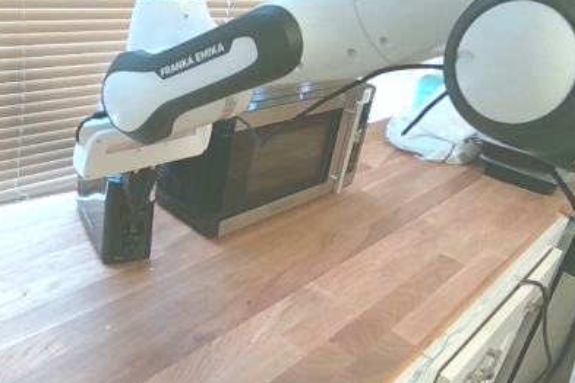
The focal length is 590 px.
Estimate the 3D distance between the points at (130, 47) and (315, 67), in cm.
29.0
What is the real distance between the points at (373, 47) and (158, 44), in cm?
29.7
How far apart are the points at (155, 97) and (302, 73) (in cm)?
15.4
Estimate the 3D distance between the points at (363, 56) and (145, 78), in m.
0.216
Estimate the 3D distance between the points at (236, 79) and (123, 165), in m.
0.322
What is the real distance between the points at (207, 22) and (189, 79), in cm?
15.5
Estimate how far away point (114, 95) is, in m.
0.599
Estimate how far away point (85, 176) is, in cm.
75.9
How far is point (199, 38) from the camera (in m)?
0.529
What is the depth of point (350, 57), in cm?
48.3
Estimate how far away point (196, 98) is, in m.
0.547
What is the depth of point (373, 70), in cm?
49.6
